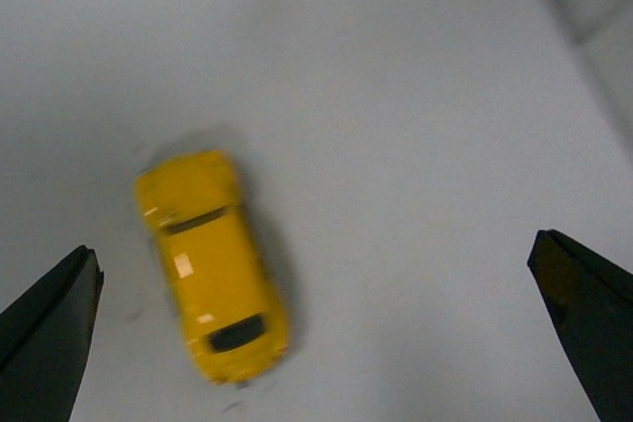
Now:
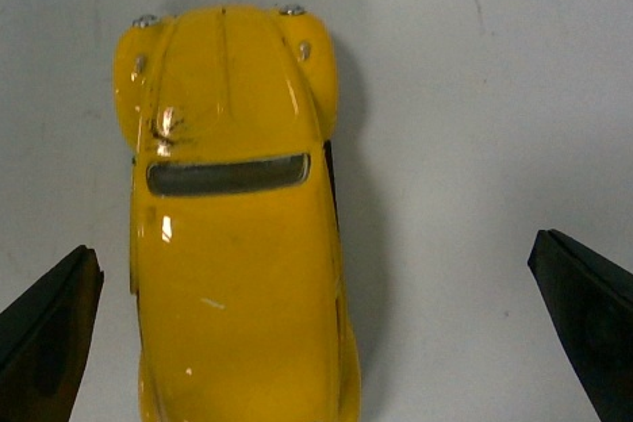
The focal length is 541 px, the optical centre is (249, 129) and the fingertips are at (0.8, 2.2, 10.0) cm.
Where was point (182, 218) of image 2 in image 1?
[181, 242]
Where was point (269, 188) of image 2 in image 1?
[214, 223]
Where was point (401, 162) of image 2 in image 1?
[279, 205]
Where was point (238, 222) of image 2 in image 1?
[205, 240]
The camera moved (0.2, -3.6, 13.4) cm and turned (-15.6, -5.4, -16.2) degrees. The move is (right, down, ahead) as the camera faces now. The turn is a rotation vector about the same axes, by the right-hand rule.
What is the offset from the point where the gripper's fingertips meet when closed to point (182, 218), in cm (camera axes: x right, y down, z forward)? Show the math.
Same point in image 1: (181, 242)
Lens distortion: small
With the camera's turn undone = (181, 242) rotated by (15.6, 5.4, 16.2) degrees = (225, 79)
Disparity in y = 79 - 218 = -139 px
Pixels from centre = 79 - 129 = -50 px
Depth = (focal length · move down - pixels from centre · move ahead) / disparity = (541 · (-3.6) - (-50) · 13.4) / (-139) = (-1947.6 - (-670)) / (-139) = -1277.6 / (-139) = 9.2 cm
Right of the camera = (x - centre x) · depth / focal length = (182 - 249) · 9.2 / 541 = -1.1 cm
Down from the camera = (y - centre y) · depth / focal length = (218 - 129) · 9.2 / 541 = 1.5 cm
Offset = (right, down, depth) - fingertips = (-1.1, 1.5, 9.2) - (0.8, 2.2, 10.0) = (-1.9, -0.7, -0.8) cm
Would the fingertips close on that exact spot? maybe
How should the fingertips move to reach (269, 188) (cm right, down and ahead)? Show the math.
Same point in image 1: (214, 223)
Lens distortion: small
With the camera's turn undone = (214, 223) rotated by (15.6, 5.4, 16.2) degrees = (261, 70)
Disparity in y = 70 - 188 = -118 px
Pixels from centre = 70 - 129 = -59 px
Depth = (focal length · move down - pixels from centre · move ahead) / disparity = (541 · (-3.6) - (-59) · 13.4) / (-118) = (-1947.6 - (-790.6)) / (-118) = -1157 / (-118) = 9.8 cm
Right of the camera = (x - centre x) · depth / focal length = (269 - 249) · 9.8 / 541 = 0.4 cm
Down from the camera = (y - centre y) · depth / focal length = (188 - 129) · 9.8 / 541 = 1.1 cm
Offset = (right, down, depth) - fingertips = (0.4, 1.1, 9.8) - (0.8, 2.2, 10.0) = (-0.4, -1.1, -0.2) cm
Would the fingertips close on that exact spot? maybe
